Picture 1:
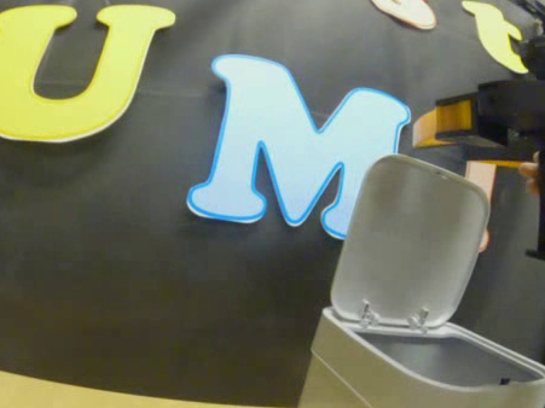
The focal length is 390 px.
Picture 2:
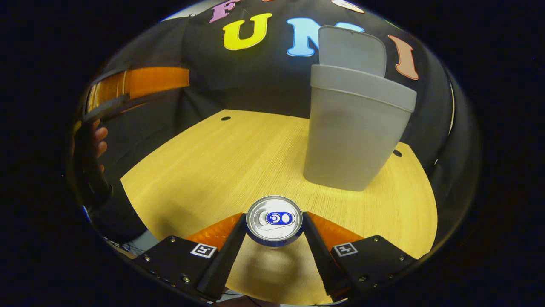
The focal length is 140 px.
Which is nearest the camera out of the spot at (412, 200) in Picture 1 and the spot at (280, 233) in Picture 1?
The spot at (412, 200) in Picture 1.
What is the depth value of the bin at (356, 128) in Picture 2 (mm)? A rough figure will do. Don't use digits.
One hundred ninety-four millimetres.
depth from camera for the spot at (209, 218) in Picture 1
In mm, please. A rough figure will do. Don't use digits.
Six hundred forty-seven millimetres.
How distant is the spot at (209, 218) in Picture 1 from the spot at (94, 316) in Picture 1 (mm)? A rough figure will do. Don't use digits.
Two hundred seventy-nine millimetres.
